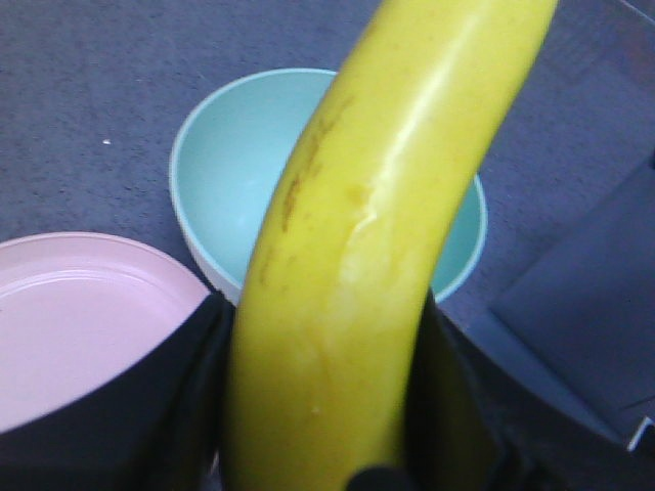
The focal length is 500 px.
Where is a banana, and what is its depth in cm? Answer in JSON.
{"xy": [385, 159], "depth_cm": 9.7}
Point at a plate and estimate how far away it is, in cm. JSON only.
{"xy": [89, 301], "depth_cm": 31.6}
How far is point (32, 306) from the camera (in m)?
0.306
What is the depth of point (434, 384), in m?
0.098
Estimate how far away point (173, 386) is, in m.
0.080
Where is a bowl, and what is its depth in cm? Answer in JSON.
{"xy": [235, 142], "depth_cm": 35.6}
